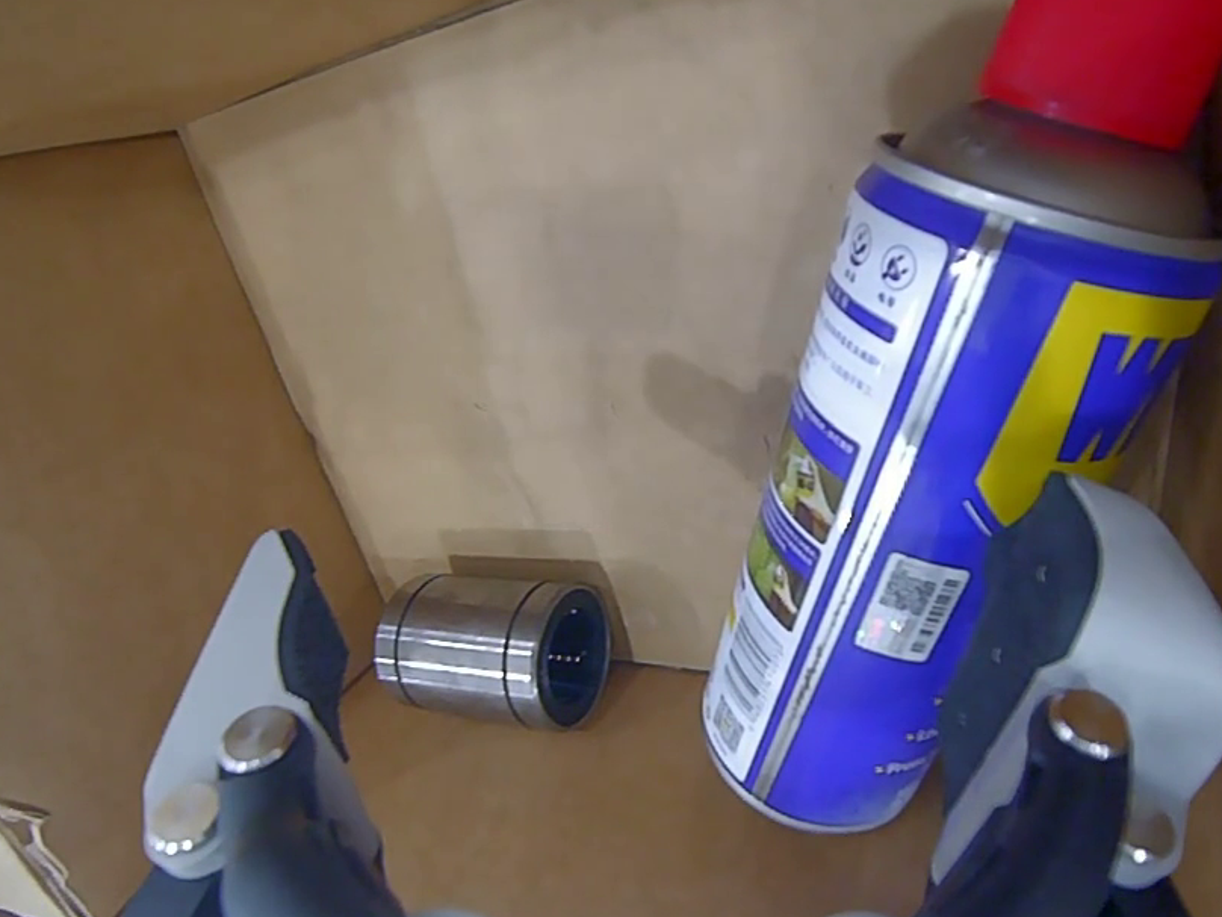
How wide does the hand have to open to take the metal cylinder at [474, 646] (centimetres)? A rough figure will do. 5 centimetres
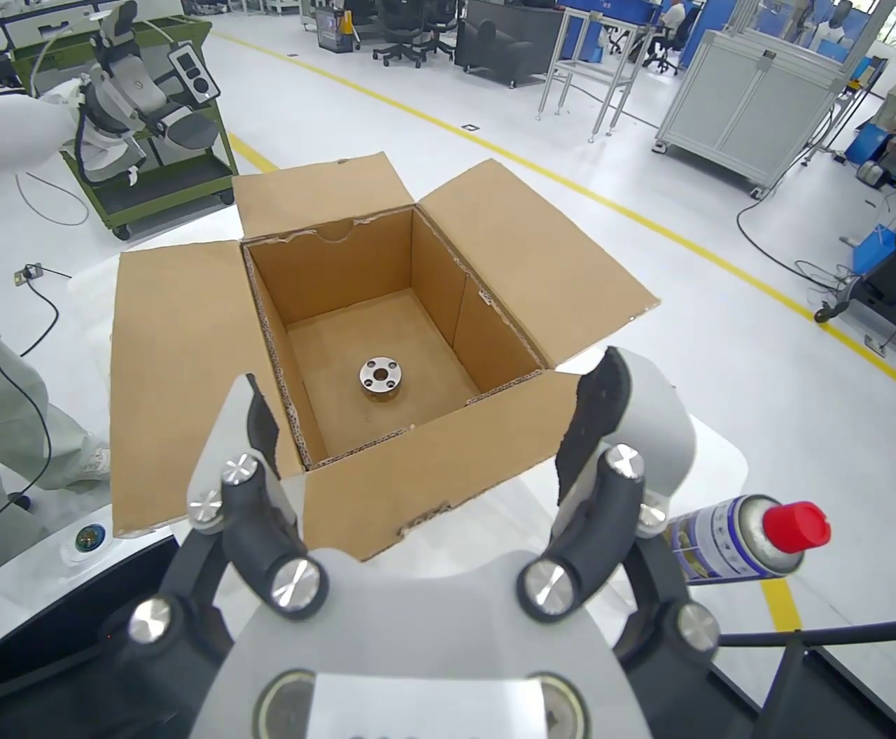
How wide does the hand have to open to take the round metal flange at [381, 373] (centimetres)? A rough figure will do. 6 centimetres
